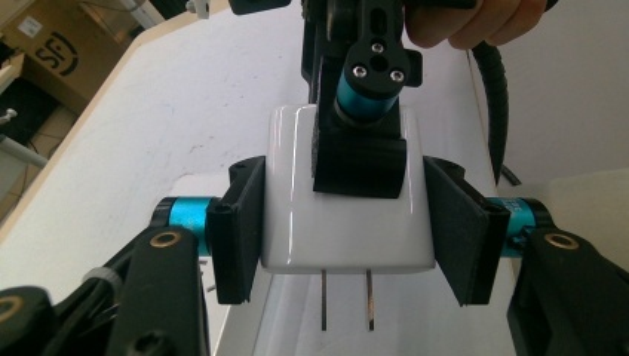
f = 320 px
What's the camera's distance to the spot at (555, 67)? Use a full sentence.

The depth of the spot at (555, 67) is 90.2 centimetres.

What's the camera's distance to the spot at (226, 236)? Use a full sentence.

The depth of the spot at (226, 236) is 7.2 centimetres.

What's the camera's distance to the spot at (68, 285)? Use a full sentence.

The depth of the spot at (68, 285) is 27.8 centimetres.

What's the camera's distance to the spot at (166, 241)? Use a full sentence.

The depth of the spot at (166, 241) is 6.8 centimetres.

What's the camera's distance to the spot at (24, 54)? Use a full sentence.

The depth of the spot at (24, 54) is 199.4 centimetres.

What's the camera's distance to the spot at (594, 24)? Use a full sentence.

The depth of the spot at (594, 24) is 91.8 centimetres.

